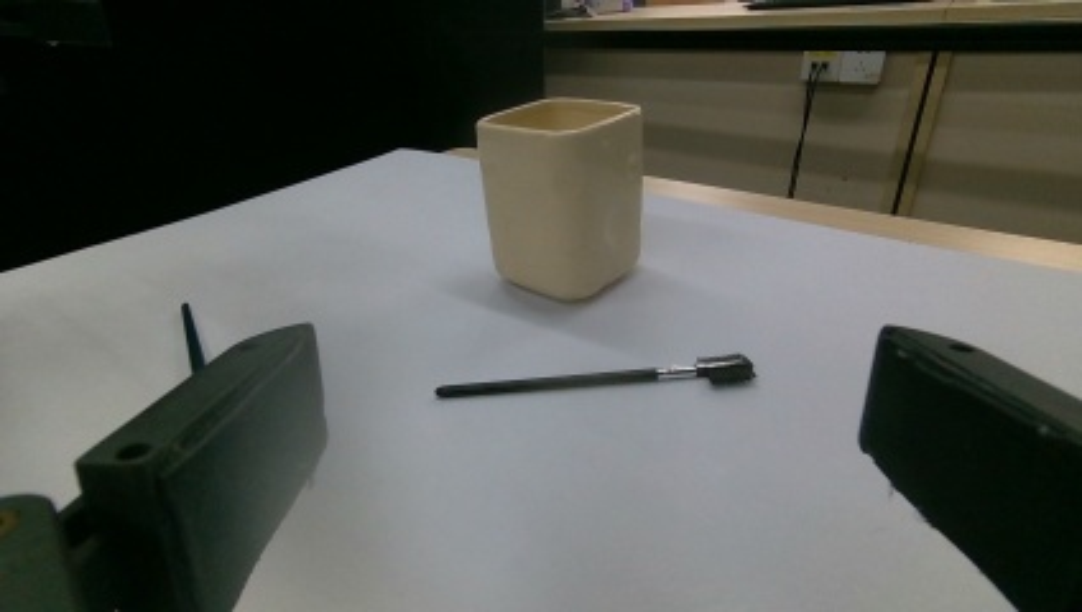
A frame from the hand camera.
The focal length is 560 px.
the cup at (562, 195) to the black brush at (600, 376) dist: 10 cm
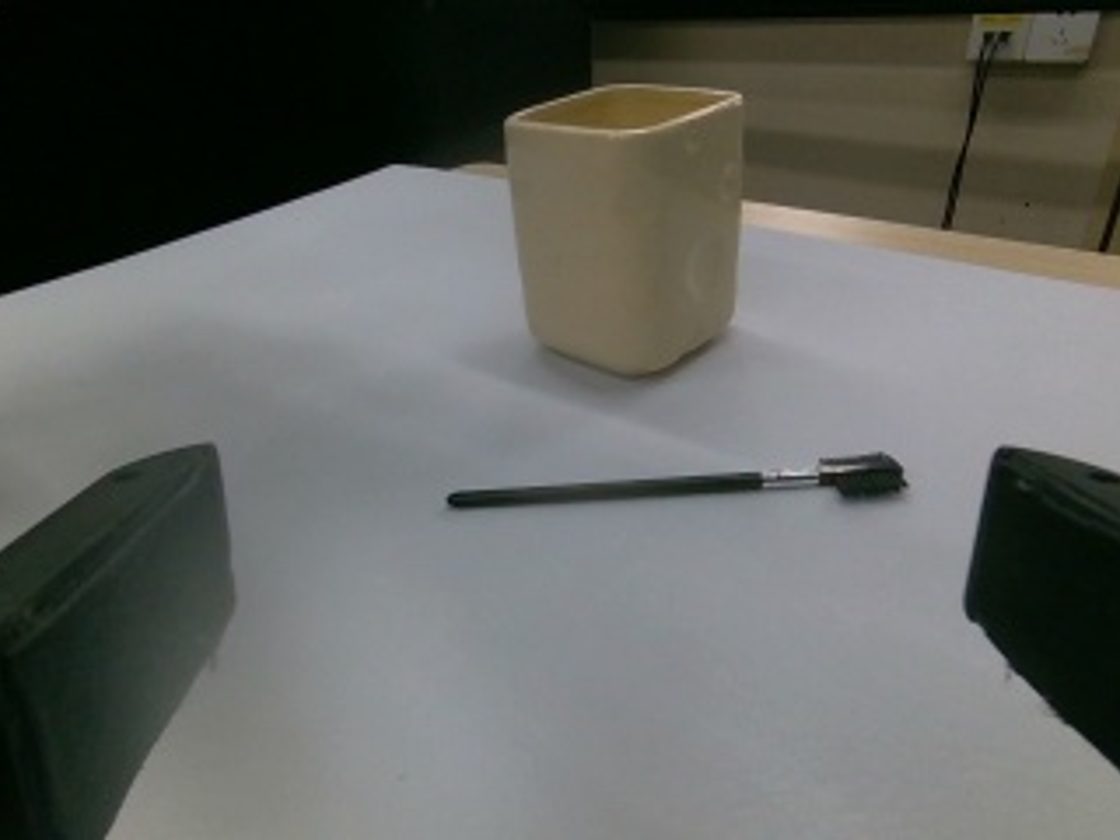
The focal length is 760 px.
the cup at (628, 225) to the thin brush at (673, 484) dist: 10 cm
